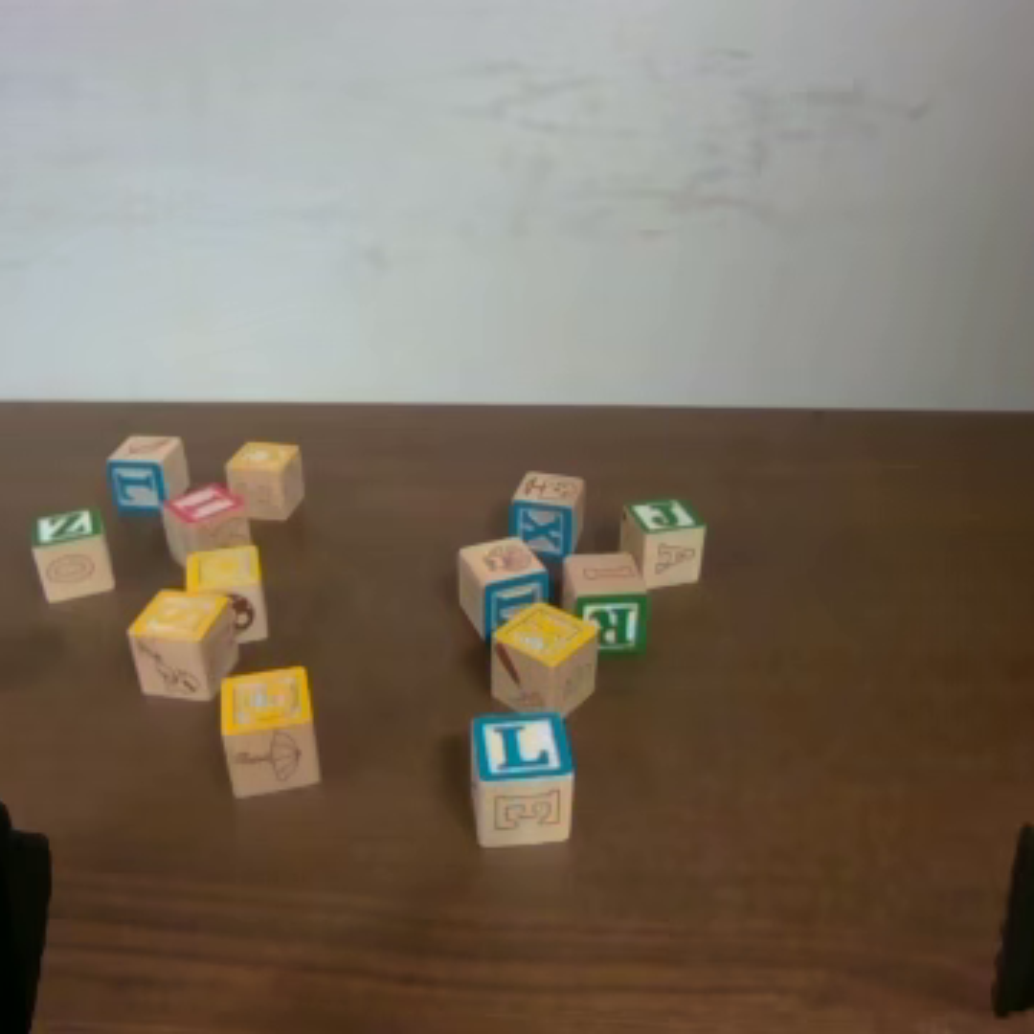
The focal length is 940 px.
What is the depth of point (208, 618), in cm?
37.2
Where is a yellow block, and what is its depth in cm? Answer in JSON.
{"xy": [265, 699], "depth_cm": 32.9}
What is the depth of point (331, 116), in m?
0.55
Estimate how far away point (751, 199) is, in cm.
56.1
